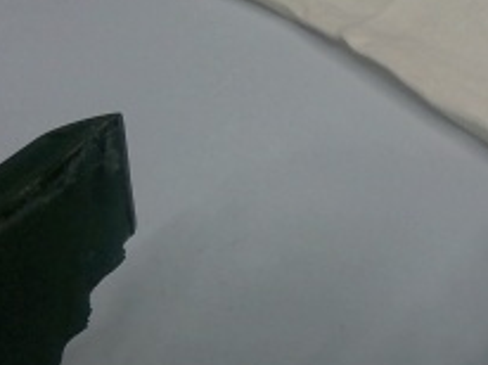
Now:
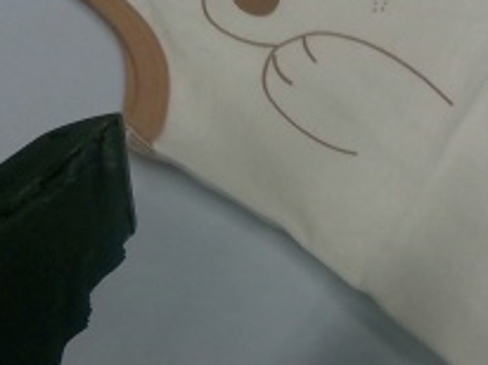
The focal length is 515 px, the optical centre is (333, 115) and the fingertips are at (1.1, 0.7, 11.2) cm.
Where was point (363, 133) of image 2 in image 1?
out of view
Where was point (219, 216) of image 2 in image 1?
[245, 7]
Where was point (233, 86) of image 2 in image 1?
out of view
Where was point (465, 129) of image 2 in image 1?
out of view
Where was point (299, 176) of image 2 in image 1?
out of view
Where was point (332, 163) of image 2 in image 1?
out of view
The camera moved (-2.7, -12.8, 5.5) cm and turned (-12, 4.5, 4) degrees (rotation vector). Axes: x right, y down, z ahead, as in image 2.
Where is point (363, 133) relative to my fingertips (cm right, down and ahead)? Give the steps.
Same point in image 1: out of view, so can't triangulate
Estimated depth ≈ 18.4 cm
Right of the camera = (x - centre x) * depth / focal length = (363 - 333) * 18.4 / 515 = 1.1 cm
Down from the camera = (y - centre y) * depth / focal length = (133 - 115) * 18.4 / 515 = 0.6 cm
From the fingertips = (right, down, depth) - fingertips = (1.1, 0.6, 18.4) - (1.1, 0.7, 11.2) = (0.0, -0.1, 7.2) cm
Between the fingers? no
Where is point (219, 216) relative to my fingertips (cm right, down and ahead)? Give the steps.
Same point in image 1: (245, 7)
Lens distortion: small
With the camera's turn undone = (245, 7) rotated by (12, -4.5, -4) degrees = (183, -107)
Disparity in y = -107 - 216 = -323 px
Pixels from centre = -107 - 115 = -222 px
Depth = (focal length * move down - pixels from centre * move ahead) / disparity = (515 * (-12.8) - (-222) * 5.5) / (-323) = (-6592 - (-1221)) / (-323) = -5371 / (-323) = 16.6 cm
Right of the camera = (x - centre x) * depth / focal length = (219 - 333) * 16.6 / 515 = -3.7 cm
Down from the camera = (y - centre y) * depth / focal length = (216 - 115) * 16.6 / 515 = 3.3 cm
From the fingertips = (right, down, depth) - fingertips = (-3.7, 3.3, 16.6) - (1.1, 0.7, 11.2) = (-4.8, 2.6, 5.4) cm
Between the fingers? no
